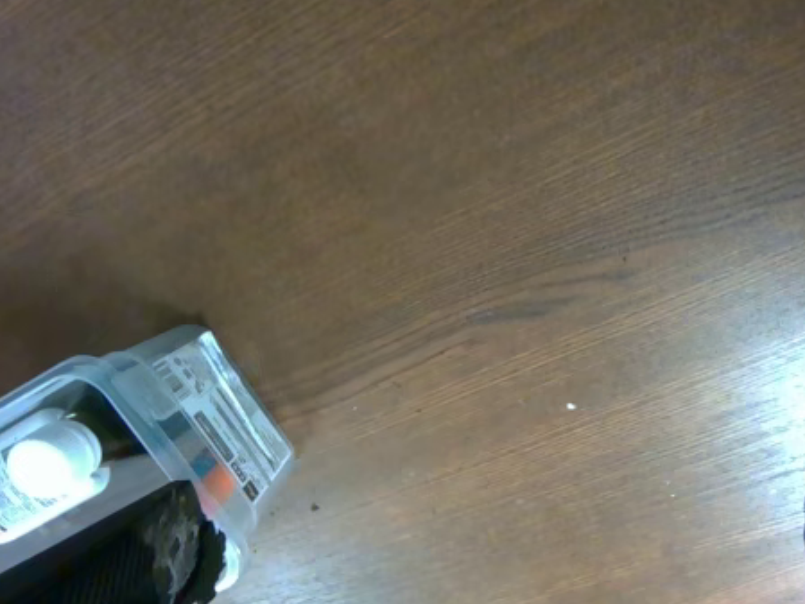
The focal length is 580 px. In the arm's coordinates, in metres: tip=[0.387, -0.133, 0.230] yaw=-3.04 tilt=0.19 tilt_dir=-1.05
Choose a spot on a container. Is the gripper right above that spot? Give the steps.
Container: pixel (162, 400)
Spot straight below the gripper: (519, 257)
Gap right in the image ≈ -0.169 m
Gap up in the image ≈ -0.059 m
Image right, in the arm's axes = (cos(yaw), sin(yaw)) = (cos(-3.04), sin(-3.04)) = (-0.995, -0.101)
Image up, in the arm's axes = (-sin(yaw), cos(yaw)) = (0.101, -0.995)
Move = gap right * image right + gap up * image up = -0.169 * (-0.995, -0.101) + (-0.059) * (0.101, -0.995) = (0.162, 0.076) m
Goal = tip + move = (0.387, -0.133) + (0.162, 0.076) = (0.549, -0.057) m
Distance to move = sqrt(0.162^2 + 0.076^2) = 0.179 m
Lined up (within 0.02 m)? 0.179 >= 0.02, so no
